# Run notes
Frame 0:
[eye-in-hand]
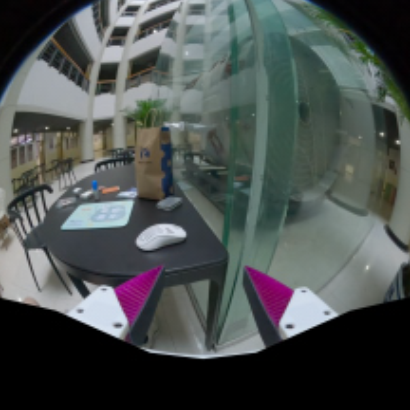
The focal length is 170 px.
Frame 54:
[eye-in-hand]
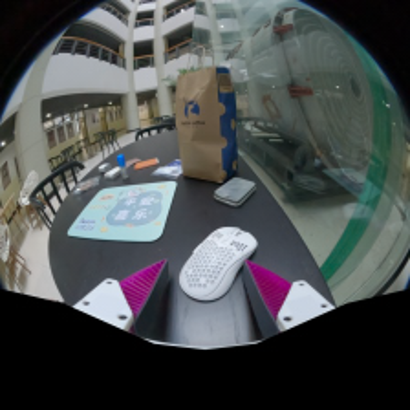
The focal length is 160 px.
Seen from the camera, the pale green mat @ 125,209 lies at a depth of 34.4cm.
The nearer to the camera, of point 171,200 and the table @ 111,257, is the table @ 111,257.
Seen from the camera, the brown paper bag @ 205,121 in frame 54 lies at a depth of 32.7cm.
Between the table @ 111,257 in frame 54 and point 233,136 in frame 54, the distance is 36.8cm.
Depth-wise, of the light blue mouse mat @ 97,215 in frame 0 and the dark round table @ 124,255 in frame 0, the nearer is the dark round table.
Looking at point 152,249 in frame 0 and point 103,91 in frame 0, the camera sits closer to point 152,249 in frame 0.
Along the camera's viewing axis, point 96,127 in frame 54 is 539.7cm out.
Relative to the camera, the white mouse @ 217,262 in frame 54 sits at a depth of 18.2cm.
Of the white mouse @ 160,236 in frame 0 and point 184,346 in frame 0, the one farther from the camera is point 184,346 in frame 0.
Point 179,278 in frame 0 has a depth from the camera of 32.8cm.
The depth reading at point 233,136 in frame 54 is 36.0cm.
